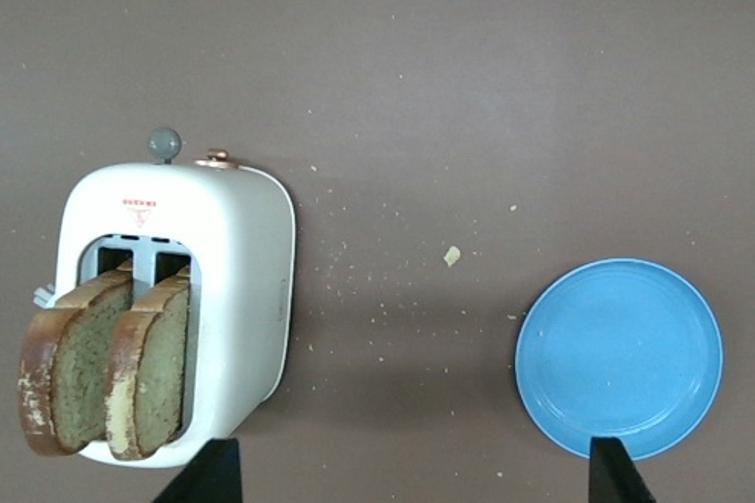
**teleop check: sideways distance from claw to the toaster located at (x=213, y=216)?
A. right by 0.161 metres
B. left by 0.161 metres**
B.

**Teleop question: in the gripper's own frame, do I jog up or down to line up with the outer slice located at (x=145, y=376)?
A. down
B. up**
A.

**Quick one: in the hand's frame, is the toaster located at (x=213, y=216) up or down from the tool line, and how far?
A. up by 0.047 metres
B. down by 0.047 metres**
A.

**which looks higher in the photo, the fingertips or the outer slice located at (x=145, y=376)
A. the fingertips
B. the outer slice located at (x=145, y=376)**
B.

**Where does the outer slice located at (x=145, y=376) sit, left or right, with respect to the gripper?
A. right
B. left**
B.

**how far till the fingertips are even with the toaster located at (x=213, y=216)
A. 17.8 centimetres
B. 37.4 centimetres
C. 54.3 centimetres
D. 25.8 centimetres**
D.

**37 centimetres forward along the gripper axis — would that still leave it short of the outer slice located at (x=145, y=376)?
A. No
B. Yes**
A.

